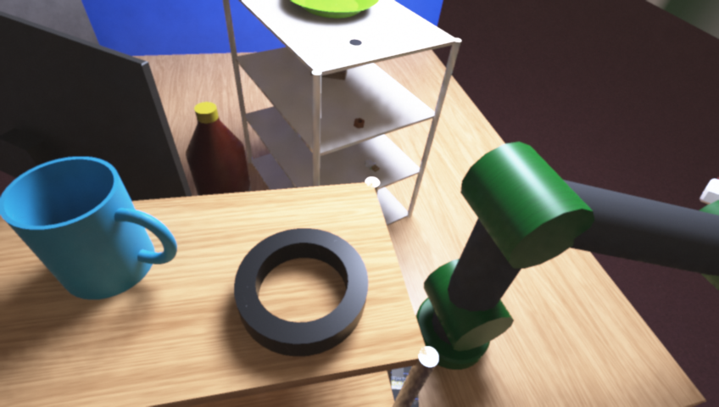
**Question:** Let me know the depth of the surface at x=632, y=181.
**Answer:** 215.6 centimetres

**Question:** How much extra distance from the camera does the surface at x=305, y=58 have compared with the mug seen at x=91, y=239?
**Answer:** 22.3 centimetres

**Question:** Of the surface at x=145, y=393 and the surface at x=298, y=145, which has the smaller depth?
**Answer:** The surface at x=145, y=393

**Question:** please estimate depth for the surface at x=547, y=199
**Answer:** 38.1 centimetres

